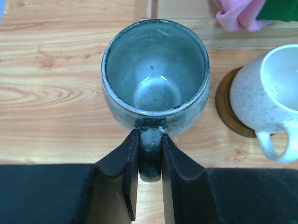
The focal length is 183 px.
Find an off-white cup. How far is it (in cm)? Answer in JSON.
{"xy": [265, 98], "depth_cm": 18.0}
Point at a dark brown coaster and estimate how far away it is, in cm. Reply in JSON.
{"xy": [226, 109], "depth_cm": 26.1}
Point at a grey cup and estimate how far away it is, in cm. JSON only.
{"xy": [155, 75], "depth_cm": 18.6}
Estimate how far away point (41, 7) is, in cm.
34.1
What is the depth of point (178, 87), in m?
0.184
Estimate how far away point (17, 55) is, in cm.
31.9
